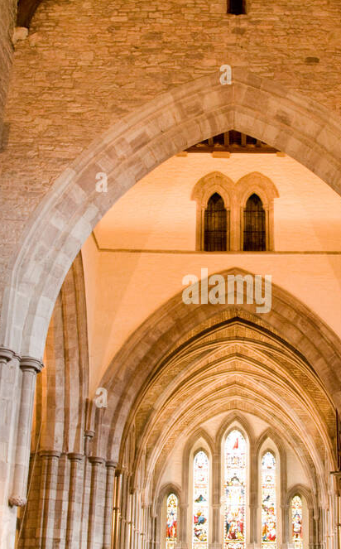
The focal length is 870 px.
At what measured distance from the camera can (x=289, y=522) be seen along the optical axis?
1324 inches

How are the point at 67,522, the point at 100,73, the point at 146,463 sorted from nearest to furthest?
the point at 100,73, the point at 67,522, the point at 146,463

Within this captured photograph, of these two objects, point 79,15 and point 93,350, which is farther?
point 93,350

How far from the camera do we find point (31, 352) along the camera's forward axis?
11.9 metres

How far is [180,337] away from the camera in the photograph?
2083cm

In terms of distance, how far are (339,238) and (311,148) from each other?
7.38 m

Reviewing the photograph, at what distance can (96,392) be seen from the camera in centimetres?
1932

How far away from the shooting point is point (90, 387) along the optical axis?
63.4ft

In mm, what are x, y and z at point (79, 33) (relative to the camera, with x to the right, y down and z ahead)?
(-1358, -3634, 13487)

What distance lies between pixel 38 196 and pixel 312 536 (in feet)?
78.3

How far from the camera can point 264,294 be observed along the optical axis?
66.4 ft

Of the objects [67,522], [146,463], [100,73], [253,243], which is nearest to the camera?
[100,73]

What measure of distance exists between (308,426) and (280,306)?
10567 mm

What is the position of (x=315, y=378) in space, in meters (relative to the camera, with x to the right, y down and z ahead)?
(4.15, 2.98, 24.42)

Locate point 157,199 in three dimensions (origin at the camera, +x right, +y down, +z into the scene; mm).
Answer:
(-284, -1723, 20151)

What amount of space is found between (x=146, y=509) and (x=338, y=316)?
47.7ft

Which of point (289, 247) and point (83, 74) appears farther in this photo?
point (289, 247)

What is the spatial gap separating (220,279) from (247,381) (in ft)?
40.5

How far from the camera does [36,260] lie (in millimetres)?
12201

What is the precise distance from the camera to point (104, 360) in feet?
64.8

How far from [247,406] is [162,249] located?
1591cm

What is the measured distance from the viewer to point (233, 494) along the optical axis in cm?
3453

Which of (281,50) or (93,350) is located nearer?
(281,50)
